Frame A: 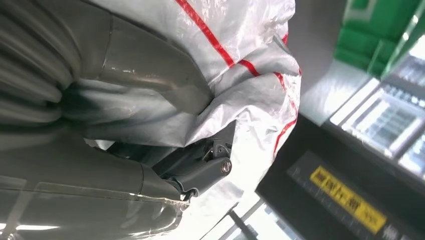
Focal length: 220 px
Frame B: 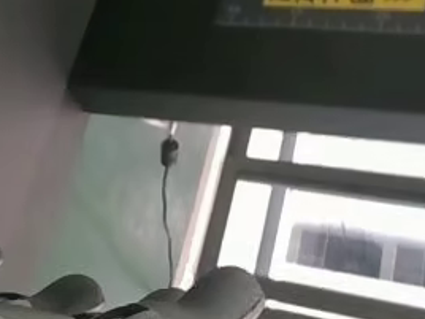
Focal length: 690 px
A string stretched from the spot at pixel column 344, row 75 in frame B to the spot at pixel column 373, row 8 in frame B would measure 0.046 metres.
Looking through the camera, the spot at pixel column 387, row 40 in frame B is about 0.402 metres away.
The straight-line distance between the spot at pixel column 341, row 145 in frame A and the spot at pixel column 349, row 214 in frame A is 0.094 metres.
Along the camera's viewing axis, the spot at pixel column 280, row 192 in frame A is 0.297 metres out.
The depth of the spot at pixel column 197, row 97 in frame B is 0.416 metres.
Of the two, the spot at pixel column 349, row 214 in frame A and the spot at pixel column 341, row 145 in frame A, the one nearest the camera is the spot at pixel column 349, row 214 in frame A.
